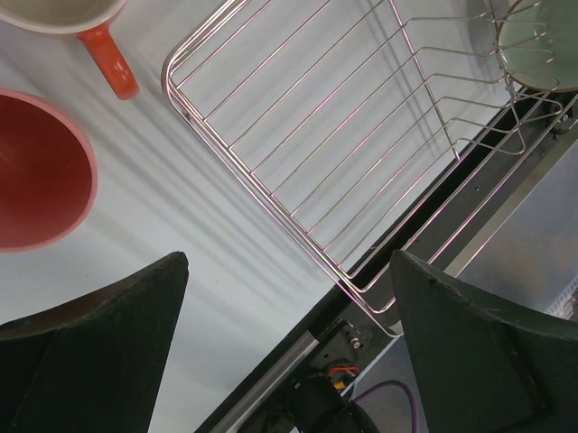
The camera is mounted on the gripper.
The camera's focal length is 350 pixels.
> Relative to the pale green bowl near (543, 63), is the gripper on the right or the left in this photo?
Left.
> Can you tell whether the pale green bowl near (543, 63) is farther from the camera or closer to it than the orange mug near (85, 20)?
Farther.
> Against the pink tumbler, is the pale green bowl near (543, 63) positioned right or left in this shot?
Right.
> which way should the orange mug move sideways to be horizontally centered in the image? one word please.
Right.
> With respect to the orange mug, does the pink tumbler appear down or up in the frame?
Down.
